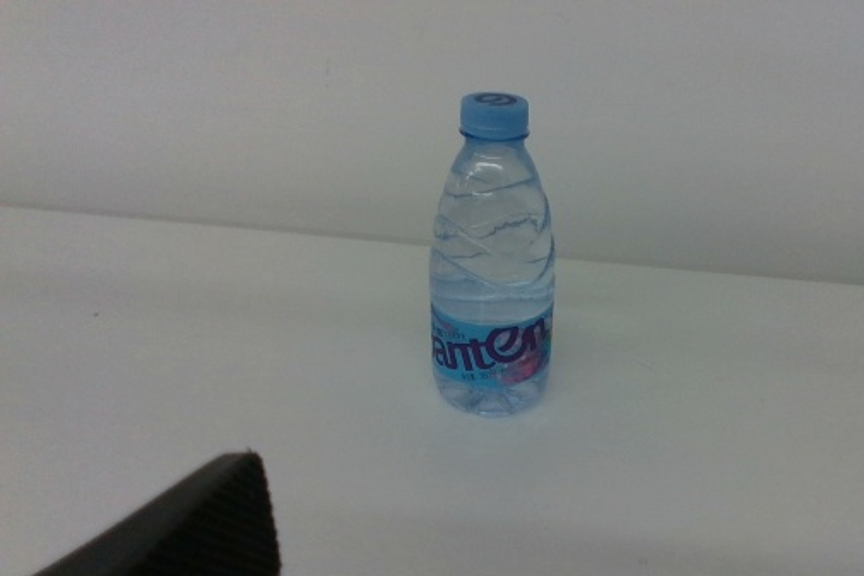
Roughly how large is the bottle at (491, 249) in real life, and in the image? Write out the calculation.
Physical size ≈ 16.4 cm
Edges: (491, 93), (491, 416)
Size in the image = 416 - 93 = 323 px
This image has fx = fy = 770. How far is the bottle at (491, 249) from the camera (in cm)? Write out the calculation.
Depth = focal length · physical size / size in the image = 770 · 16.4 / 323 = 39.1 cm
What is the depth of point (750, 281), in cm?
58.2
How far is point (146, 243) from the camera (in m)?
0.570
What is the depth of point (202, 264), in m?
0.546
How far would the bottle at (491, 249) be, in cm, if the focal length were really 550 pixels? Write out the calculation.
Depth = focal length · physical size / size in the image = 550 · 16.4 / 323 = 27.9 cm
